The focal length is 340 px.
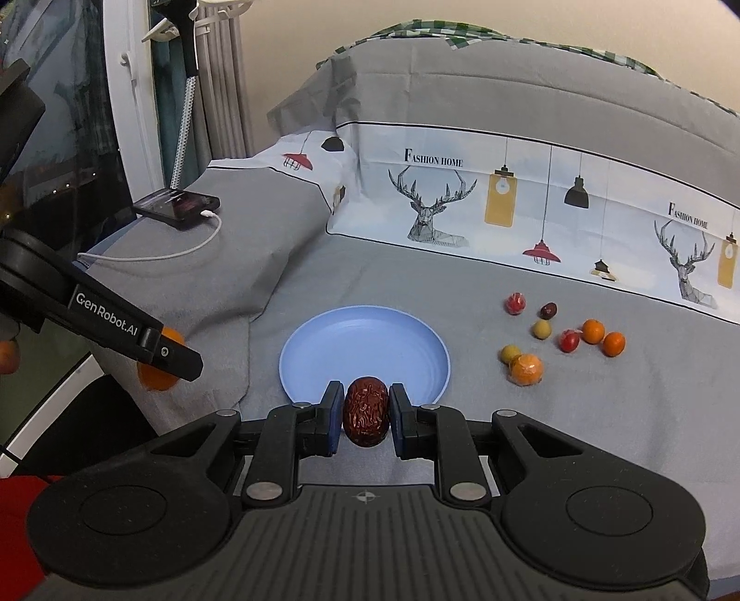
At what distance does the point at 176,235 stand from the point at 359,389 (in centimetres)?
39.3

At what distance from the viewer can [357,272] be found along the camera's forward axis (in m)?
0.595

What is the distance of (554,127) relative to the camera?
0.571 metres

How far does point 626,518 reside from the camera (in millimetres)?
40

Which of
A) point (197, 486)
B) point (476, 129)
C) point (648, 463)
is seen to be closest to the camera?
point (197, 486)

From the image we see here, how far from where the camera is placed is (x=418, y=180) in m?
0.720

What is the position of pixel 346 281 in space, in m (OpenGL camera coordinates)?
(-0.037, 0.048, -0.575)

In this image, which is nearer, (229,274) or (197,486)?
(197,486)

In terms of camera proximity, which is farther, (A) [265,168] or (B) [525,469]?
(A) [265,168]

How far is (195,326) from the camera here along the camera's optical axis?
1.234ft

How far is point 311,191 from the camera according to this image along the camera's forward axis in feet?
1.953

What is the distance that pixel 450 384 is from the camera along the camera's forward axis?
0.400 metres

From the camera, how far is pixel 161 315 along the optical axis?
33.4cm

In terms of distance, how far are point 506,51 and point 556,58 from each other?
0.110 m

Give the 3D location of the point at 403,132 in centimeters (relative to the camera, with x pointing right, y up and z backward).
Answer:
(7.5, 38.9, -68.7)

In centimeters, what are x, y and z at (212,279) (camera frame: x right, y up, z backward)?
(-19.4, 3.8, -39.7)

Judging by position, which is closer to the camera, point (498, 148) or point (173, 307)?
point (173, 307)

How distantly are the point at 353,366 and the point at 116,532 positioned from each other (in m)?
0.387

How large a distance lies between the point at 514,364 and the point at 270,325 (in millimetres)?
336

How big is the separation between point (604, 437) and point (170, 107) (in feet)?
4.042

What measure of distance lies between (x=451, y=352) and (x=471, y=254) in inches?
10.61

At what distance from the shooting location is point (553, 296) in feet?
1.737

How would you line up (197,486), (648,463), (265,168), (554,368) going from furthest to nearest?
(265,168) → (554,368) → (648,463) → (197,486)
